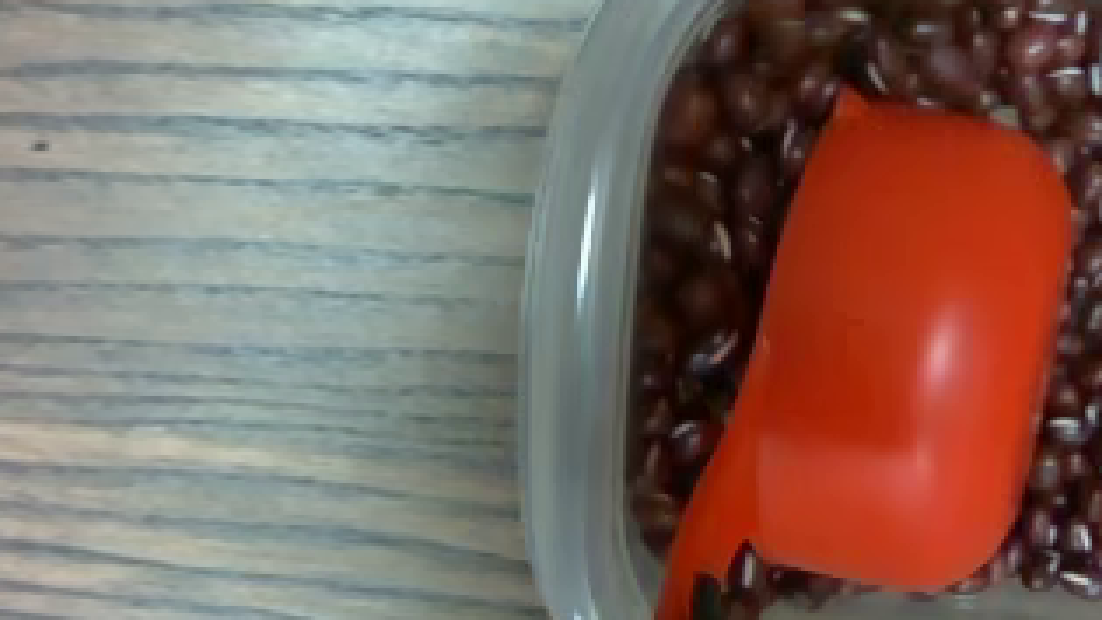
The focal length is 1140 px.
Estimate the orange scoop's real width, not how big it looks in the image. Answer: ~1.5 inches
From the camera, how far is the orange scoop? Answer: ~5.2 inches
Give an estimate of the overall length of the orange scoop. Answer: ~2.3 inches
